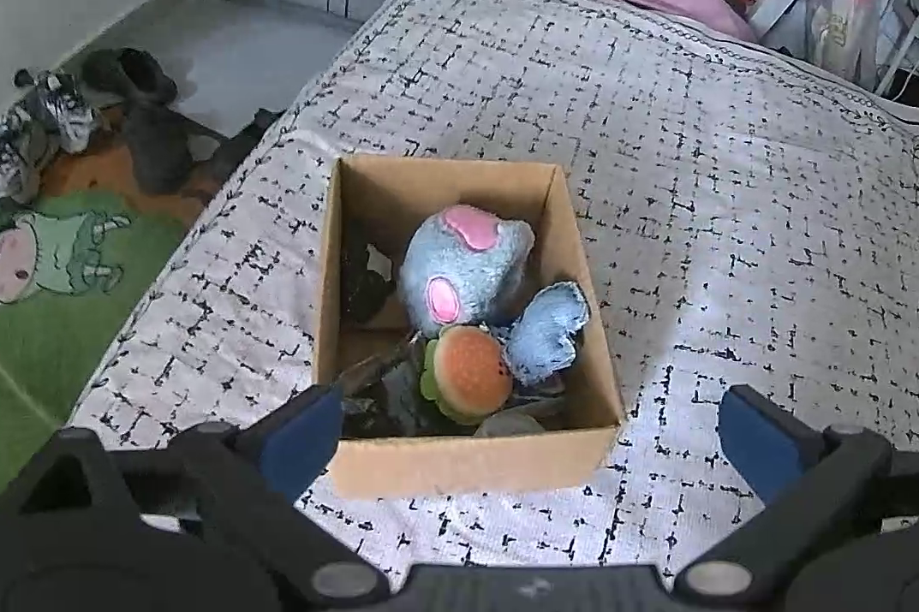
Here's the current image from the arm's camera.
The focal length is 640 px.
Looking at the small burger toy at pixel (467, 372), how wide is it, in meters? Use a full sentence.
To fit around the small burger toy at pixel (467, 372), the fingers should spread 0.055 m.

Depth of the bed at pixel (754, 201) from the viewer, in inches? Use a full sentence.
From the viewpoint of this photo, the bed at pixel (754, 201) is 23.7 in away.

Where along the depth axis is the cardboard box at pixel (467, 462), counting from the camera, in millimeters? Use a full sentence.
The z-distance from the camera to the cardboard box at pixel (467, 462) is 309 mm.

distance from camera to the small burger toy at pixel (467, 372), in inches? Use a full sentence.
The camera sees the small burger toy at pixel (467, 372) at a depth of 14.0 in.

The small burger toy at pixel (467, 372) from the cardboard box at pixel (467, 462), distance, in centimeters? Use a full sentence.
Taking depth into account, the small burger toy at pixel (467, 372) and the cardboard box at pixel (467, 462) are 6.1 cm apart.

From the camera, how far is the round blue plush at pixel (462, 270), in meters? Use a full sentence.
The round blue plush at pixel (462, 270) appears at a camera distance of 0.384 m.

